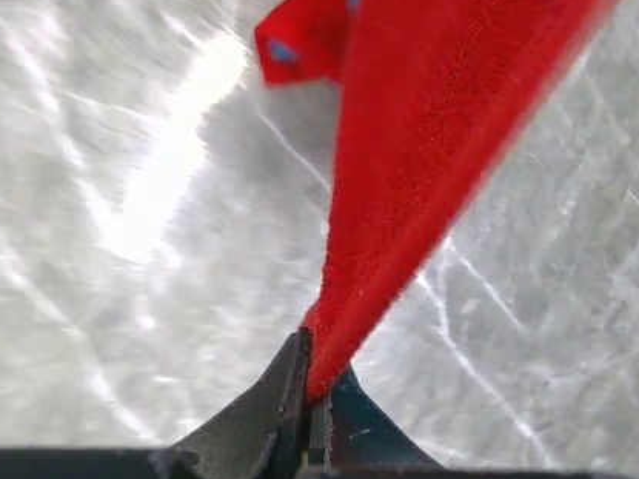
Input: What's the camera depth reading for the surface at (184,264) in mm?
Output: 256 millimeters.
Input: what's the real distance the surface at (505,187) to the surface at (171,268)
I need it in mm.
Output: 144 millimeters.
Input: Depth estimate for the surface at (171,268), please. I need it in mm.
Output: 256 millimeters.
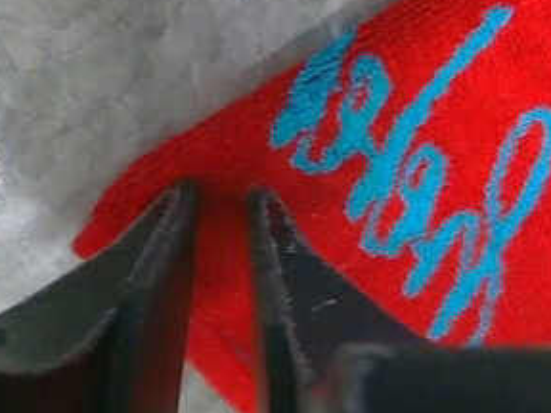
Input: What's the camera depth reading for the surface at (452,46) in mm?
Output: 146 millimeters.
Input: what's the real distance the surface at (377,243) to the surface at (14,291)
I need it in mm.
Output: 91 millimeters.
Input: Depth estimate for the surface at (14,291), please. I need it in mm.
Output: 90 millimeters.
